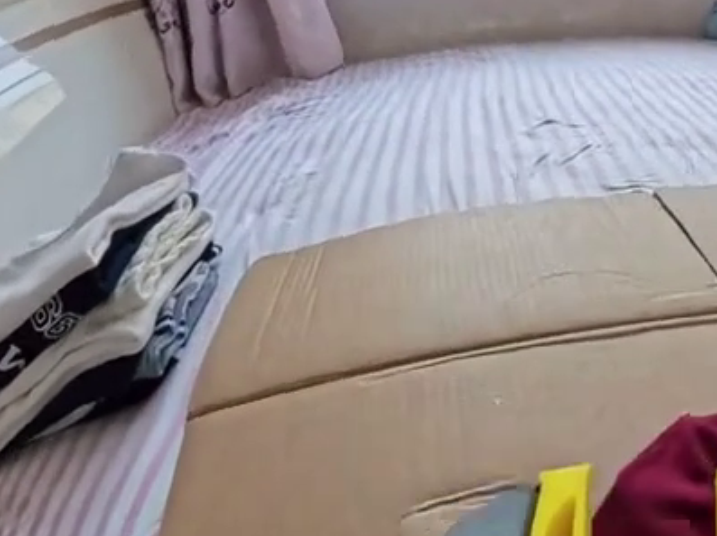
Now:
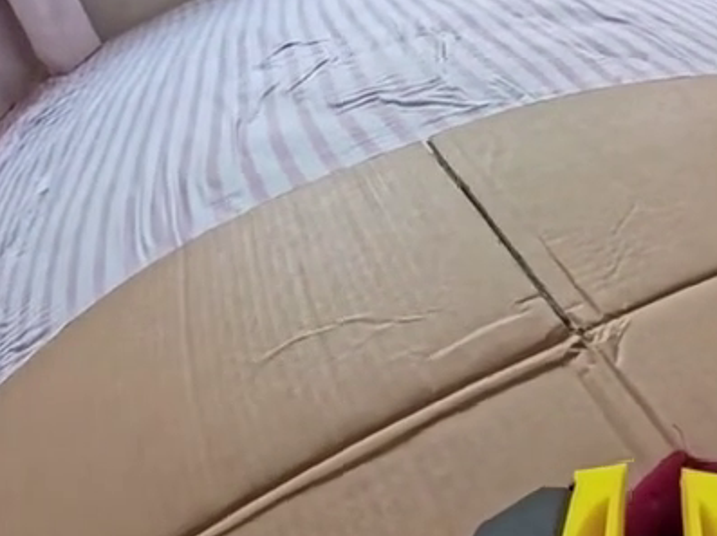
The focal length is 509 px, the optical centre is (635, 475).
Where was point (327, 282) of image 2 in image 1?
[631, 323]
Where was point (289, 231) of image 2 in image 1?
[592, 277]
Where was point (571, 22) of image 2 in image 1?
out of view
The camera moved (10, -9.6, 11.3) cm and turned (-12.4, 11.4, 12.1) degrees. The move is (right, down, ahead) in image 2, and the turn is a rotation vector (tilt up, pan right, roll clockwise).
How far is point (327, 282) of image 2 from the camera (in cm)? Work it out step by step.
In image 1: (631, 323)
Lens distortion: too large to triangulate
Depth by eye ≈ 35.0 cm
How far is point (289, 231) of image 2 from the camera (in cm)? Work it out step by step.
In image 1: (592, 277)
Lens distortion: too large to triangulate
Depth by eye ≈ 37.0 cm
